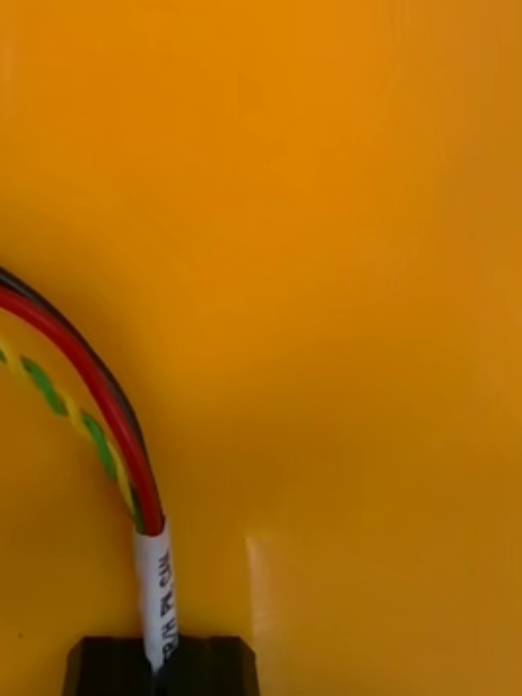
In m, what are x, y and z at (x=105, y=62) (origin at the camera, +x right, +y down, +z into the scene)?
(-0.014, -0.026, 0.067)

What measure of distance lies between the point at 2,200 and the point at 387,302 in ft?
0.13

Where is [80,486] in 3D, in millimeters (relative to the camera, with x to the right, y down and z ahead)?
(-21, 16, 88)

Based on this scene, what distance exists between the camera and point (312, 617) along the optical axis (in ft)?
0.33

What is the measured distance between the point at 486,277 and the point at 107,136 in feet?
0.13

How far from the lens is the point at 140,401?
83 mm

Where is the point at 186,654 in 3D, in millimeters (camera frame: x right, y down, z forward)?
(-10, 38, 98)

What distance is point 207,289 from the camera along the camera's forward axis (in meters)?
0.08

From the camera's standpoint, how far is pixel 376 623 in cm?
10.1

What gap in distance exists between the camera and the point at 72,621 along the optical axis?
97mm

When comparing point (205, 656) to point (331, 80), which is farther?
point (205, 656)

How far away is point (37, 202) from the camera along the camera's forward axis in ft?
0.24

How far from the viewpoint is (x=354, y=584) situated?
0.10 meters

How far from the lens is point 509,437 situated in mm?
90

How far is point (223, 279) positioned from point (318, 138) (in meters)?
0.02

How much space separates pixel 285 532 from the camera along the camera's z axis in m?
0.09

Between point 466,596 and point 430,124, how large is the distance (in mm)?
59

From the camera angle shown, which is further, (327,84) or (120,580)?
(120,580)

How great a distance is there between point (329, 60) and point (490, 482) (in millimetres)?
51

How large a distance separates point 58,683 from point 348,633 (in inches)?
1.52

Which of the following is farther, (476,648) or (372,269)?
(476,648)
